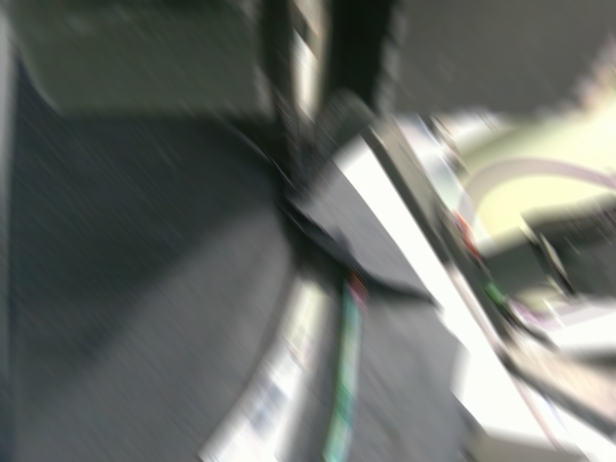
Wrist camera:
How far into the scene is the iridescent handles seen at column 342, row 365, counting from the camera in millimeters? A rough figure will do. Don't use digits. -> One hundred thirteen millimetres
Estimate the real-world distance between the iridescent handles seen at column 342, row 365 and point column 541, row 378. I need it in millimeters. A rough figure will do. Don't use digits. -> Eighty millimetres
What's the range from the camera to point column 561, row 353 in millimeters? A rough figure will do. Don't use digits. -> One hundred forty-five millimetres
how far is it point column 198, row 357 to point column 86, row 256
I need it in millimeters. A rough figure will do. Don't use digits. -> Thirty millimetres
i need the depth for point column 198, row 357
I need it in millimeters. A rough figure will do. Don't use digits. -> Seventy-seven millimetres
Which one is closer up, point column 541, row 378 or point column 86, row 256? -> Point column 86, row 256
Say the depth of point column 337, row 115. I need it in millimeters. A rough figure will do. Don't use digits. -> Seventy-seven millimetres
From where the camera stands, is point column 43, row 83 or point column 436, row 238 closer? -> Point column 43, row 83
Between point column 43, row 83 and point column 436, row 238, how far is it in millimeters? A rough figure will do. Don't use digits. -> Three hundred fifty millimetres
